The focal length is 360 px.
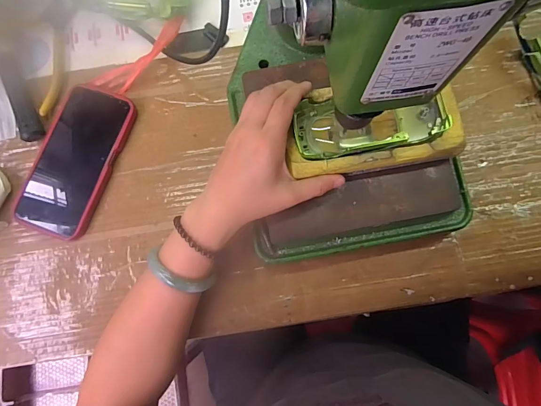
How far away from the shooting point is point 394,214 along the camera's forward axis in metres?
0.34

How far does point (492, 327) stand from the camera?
756mm

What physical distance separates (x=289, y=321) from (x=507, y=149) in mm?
298

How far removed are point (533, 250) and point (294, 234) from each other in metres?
0.25

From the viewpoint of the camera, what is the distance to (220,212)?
307mm

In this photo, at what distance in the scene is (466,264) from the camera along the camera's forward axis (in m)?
0.37

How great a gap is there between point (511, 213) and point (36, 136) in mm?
518

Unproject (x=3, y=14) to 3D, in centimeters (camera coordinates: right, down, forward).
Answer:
(-30.1, -21.2, 40.3)

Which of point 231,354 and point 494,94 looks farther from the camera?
point 231,354

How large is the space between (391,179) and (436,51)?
20.0 cm

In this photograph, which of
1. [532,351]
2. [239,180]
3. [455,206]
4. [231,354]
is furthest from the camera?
[532,351]

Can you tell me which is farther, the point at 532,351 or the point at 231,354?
the point at 532,351

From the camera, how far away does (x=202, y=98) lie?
41.2 centimetres

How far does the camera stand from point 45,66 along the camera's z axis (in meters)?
0.42

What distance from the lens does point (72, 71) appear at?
419 millimetres

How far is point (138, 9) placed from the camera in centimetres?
40.3

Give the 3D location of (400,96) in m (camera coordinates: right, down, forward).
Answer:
(0.069, -0.056, 0.190)

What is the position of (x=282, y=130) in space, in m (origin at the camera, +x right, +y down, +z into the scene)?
(0.010, -0.060, 0.294)

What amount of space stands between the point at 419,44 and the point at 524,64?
35.6 cm

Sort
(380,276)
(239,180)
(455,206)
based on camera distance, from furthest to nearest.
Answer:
(380,276) → (455,206) → (239,180)

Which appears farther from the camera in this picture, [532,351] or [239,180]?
[532,351]

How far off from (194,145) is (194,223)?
0.413 feet

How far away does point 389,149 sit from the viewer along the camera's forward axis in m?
0.32
